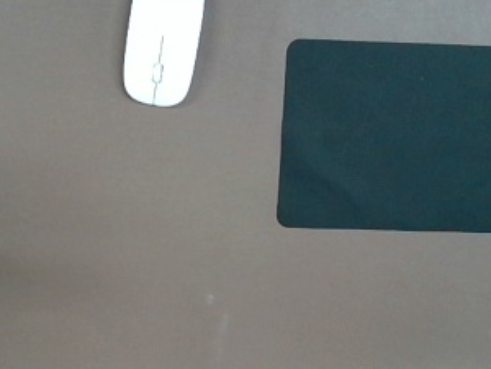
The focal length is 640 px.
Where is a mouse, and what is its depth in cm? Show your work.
Pixel: (167, 7)
Edges: (127, 29), (199, 40)
Span in the image = √((199 - 127)² + (40 - 29)²) = 73 px
True span ≈ 5.8 cm
Distance = focal length × true span / span in the image = 640 × 5.8 / 73 = 50.8 cm
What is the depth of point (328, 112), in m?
0.547
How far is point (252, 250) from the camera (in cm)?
57.5
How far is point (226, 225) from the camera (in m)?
0.569
